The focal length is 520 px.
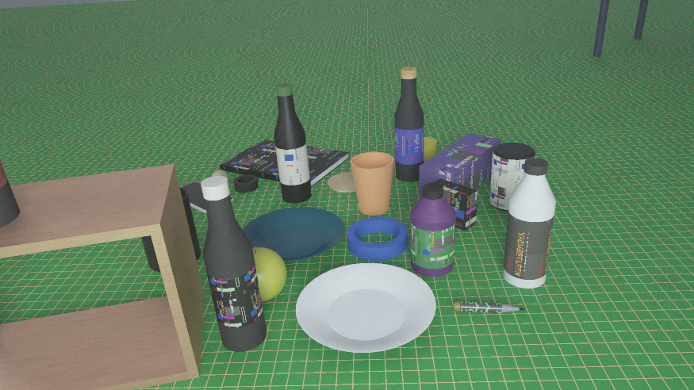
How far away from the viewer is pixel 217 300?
0.65 meters

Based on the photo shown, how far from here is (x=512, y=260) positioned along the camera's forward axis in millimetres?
752

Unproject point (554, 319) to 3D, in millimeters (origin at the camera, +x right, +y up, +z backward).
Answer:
(276, -166, -696)

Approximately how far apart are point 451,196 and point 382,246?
161mm

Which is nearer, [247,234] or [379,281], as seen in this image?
[379,281]

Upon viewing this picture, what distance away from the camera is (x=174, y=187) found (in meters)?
0.67

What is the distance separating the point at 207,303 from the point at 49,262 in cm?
33.6

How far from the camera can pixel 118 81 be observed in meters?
2.09

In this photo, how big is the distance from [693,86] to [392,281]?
1.33 metres

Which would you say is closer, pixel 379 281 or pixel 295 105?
pixel 379 281

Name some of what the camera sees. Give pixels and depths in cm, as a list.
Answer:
- bottle (432, 233): 76.3 cm
- box (461, 162): 99.3 cm
- plate (296, 232): 93.5 cm
- marker (484, 307): 71.1 cm

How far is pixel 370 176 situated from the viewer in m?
0.93

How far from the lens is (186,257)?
0.68 metres

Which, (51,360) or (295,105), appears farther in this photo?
(295,105)

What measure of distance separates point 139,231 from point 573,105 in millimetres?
1293

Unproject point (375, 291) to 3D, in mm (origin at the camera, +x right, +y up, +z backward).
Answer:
(42, -142, -769)

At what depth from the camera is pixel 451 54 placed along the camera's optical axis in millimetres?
2150

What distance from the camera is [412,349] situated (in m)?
0.67
